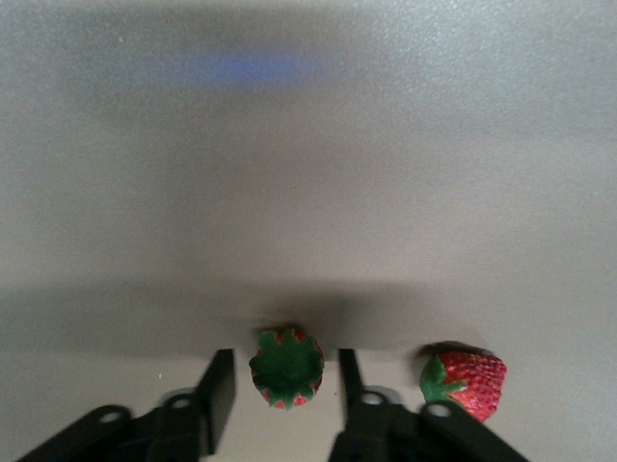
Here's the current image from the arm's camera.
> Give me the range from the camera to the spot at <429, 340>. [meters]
0.170 meters, roughly.
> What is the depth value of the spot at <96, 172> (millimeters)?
Roughly 134 millimeters from the viewpoint.
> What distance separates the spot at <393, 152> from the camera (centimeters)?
13.0 centimeters from the camera.
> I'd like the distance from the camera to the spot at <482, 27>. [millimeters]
I'd estimate 112 millimeters.
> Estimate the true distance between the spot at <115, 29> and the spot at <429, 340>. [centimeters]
The distance is about 16.9 centimeters.
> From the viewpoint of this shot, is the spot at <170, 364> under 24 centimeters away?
yep
